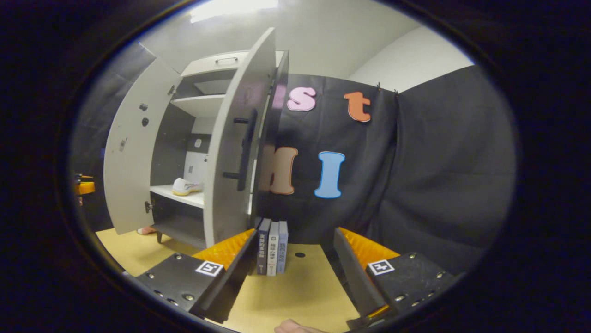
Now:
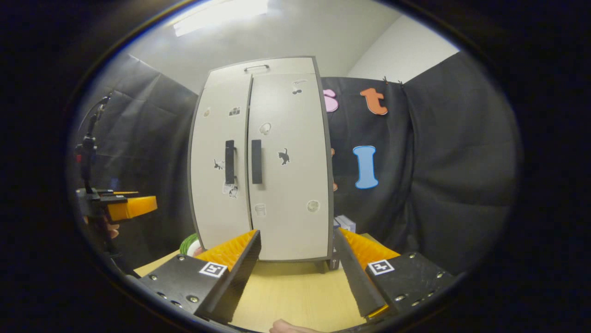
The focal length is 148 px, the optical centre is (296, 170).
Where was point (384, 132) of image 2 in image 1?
[361, 141]
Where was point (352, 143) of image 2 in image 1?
[319, 147]
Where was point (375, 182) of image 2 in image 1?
[337, 193]
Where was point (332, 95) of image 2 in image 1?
[312, 94]
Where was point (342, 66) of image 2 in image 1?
[344, 71]
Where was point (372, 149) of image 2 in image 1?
[341, 157]
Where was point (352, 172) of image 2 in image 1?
[313, 178]
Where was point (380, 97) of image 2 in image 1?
[366, 103]
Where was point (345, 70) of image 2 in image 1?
[344, 74]
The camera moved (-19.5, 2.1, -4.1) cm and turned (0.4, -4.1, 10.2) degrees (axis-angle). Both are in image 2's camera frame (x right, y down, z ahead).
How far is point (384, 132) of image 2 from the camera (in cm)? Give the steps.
Same point in image 1: (361, 141)
Lens distortion: too large to triangulate
Depth by eye ≈ 90.0 cm
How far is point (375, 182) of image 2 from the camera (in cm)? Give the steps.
Same point in image 1: (337, 193)
Lens distortion: too large to triangulate
Depth by eye ≈ 91.5 cm
